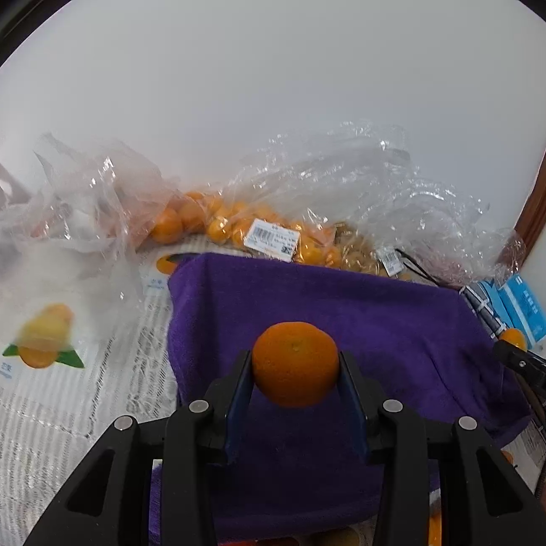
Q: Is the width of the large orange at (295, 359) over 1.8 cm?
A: Yes.
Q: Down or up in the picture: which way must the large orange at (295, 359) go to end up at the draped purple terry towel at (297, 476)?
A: Down.
